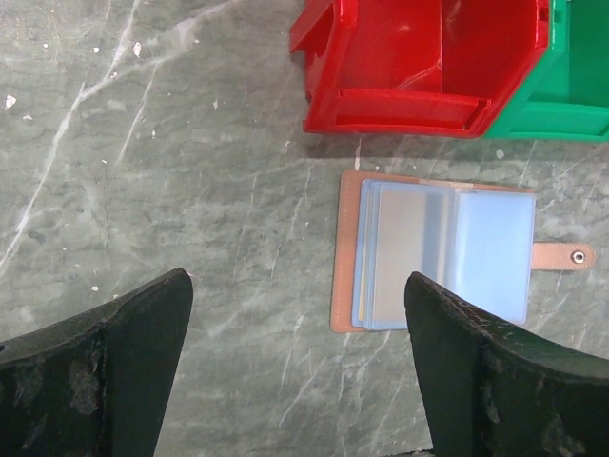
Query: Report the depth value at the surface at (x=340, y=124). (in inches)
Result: about 9.2 in
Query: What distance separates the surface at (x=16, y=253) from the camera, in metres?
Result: about 0.210 m
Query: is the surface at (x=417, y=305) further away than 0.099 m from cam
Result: yep
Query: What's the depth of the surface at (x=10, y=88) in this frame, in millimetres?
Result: about 205 mm
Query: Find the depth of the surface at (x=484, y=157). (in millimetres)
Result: about 300 mm
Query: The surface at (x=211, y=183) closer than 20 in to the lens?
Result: yep
